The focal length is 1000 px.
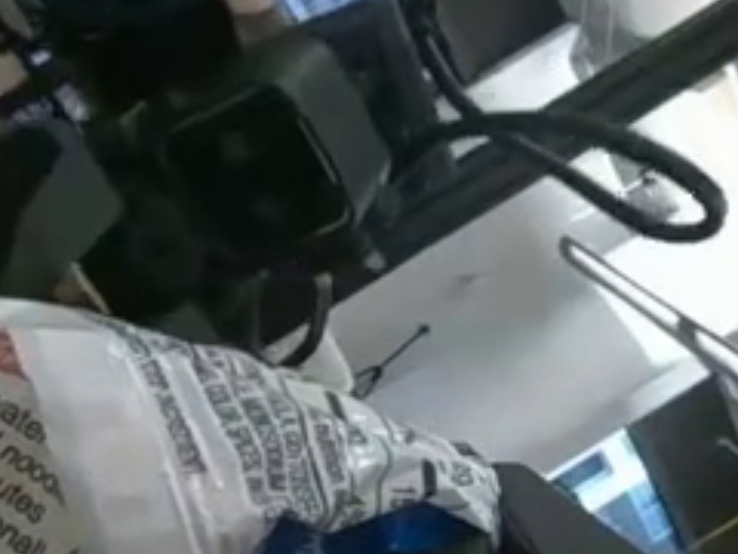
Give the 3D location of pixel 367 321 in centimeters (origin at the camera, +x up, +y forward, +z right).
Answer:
(-22.3, 487.6, -0.3)

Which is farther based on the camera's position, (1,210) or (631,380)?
(631,380)

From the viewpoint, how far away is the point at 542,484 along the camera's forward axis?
0.098 metres

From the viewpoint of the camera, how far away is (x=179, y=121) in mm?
273

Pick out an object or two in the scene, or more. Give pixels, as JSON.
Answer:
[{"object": "packet", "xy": [29, 515]}]

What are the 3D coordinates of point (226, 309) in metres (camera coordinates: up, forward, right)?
(-0.010, 0.287, -0.041)

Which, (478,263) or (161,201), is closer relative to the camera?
(161,201)

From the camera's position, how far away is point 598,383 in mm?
5119

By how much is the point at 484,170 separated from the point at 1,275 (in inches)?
20.21

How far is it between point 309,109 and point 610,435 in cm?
512.9

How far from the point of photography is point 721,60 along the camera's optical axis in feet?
2.359

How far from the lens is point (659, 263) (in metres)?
4.411

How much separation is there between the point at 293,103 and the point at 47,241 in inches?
2.82

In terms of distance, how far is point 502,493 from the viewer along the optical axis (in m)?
0.095

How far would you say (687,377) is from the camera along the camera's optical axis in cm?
513.9

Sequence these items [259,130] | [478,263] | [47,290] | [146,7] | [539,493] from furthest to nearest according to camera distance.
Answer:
[478,263] > [146,7] > [259,130] > [47,290] > [539,493]

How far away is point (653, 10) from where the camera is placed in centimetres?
425.2

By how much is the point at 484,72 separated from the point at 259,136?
4.847 m
